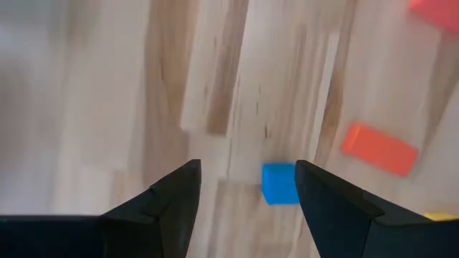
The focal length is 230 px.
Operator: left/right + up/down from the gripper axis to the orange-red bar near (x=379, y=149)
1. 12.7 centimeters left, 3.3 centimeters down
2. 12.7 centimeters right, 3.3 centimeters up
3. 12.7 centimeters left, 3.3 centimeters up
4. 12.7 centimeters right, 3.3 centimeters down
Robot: 4.
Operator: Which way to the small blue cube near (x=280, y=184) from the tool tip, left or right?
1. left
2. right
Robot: 2.
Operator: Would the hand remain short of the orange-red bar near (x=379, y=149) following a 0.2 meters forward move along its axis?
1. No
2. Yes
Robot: 1.
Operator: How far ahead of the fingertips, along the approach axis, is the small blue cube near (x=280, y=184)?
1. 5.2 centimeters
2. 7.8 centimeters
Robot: 2.
